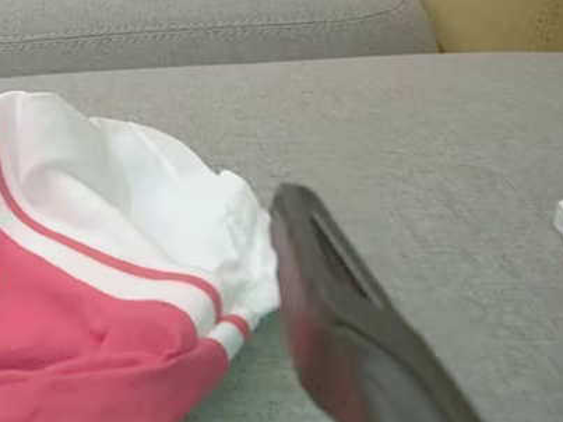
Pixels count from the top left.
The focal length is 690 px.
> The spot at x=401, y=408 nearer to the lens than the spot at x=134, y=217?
Yep.
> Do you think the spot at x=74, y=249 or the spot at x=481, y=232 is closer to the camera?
The spot at x=74, y=249.
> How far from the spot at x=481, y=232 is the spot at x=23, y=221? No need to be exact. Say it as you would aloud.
One hundred fifty-eight millimetres.
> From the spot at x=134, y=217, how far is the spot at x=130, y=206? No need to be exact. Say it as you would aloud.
Seven millimetres.
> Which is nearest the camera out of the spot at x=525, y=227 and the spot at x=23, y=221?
The spot at x=23, y=221.
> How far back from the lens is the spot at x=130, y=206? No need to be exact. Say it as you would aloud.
Two hundred thirty-six millimetres.
